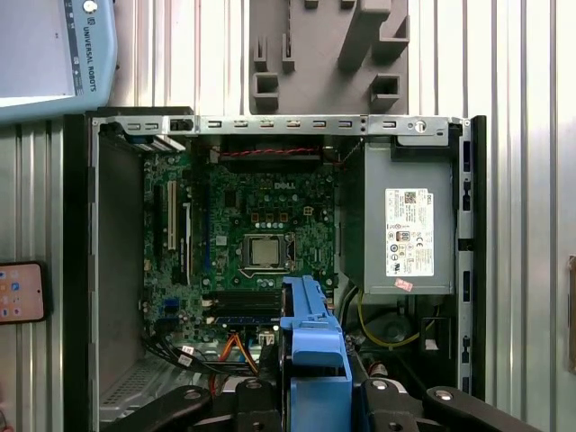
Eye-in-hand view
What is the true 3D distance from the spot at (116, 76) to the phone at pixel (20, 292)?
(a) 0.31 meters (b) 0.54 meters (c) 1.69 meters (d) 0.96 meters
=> a
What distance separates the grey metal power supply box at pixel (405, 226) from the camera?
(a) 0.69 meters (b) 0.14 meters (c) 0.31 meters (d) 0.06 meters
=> c
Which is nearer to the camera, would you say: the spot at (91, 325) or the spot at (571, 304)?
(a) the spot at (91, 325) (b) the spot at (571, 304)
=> a
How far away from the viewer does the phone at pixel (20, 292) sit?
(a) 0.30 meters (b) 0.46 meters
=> b
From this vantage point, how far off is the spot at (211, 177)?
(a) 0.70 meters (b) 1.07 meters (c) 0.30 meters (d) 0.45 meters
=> d
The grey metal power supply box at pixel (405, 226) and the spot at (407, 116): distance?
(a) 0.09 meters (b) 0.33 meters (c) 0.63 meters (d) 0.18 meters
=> a
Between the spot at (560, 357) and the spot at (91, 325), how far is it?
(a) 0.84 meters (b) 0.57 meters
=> b
